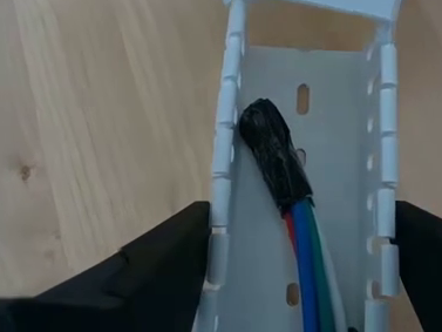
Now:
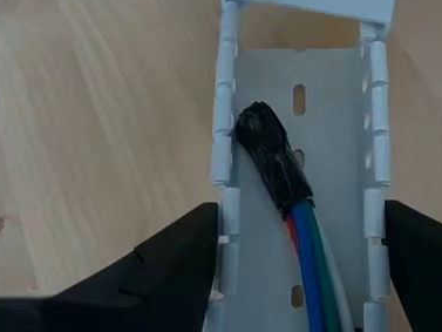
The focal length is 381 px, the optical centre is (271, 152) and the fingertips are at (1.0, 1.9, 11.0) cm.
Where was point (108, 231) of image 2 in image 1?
[135, 190]
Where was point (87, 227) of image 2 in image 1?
[115, 183]
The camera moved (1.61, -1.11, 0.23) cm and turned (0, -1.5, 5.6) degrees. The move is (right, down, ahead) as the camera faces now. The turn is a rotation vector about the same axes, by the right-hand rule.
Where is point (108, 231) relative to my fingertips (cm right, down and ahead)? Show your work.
In image 1: (135, 190)
Lens distortion: small
With the camera's turn undone = (135, 190) rotated by (0, 1.5, -5.6) degrees = (150, 202)
Parallax in x = 150 - 108 = 42 px
Pixels from centre = 150 - 271 = -121 px
Depth = (focal length · move right - pixels from centre · move ahead) / parallax = (381 · 1.61 - (-121) · 0.23) / 42 = (613.41 - (-27.83)) / 42 = 641.24 / 42 = 15.3 cm
Right of the camera = (x - centre x) · depth / focal length = (108 - 271) · 15.3 / 381 = -6.5 cm
Down from the camera = (y - centre y) · depth / focal length = (231 - 152) · 15.3 / 381 = 3.2 cm
Offset = (right, down, depth) - fingertips = (-6.5, 3.2, 15.3) - (1.0, 1.9, 11.0) = (-7.5, 1.3, 4.3) cm
Between the fingers? no
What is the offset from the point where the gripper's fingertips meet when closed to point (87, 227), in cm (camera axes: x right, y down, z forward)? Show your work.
In image 1: (115, 183)
Lens distortion: small
With the camera's turn undone = (115, 183) rotated by (0, 1.5, -5.6) degrees = (130, 197)
Parallax in x = 130 - 87 = 43 px
Pixels from centre = 130 - 271 = -141 px
Depth = (focal length · move right - pixels from centre · move ahead) / parallax = (381 · 1.61 - (-141) · 0.23) / 43 = (613.41 - (-32.43)) / 43 = 645.84 / 43 = 15.0 cm
Right of the camera = (x - centre x) · depth / focal length = (87 - 271) · 15.0 / 381 = -7.2 cm
Down from the camera = (y - centre y) · depth / focal length = (227 - 152) · 15.0 / 381 = 3.0 cm
Offset = (right, down, depth) - fingertips = (-7.2, 3.0, 15.0) - (1.0, 1.9, 11.0) = (-8.2, 1.1, 4.0) cm
Between the fingers? no
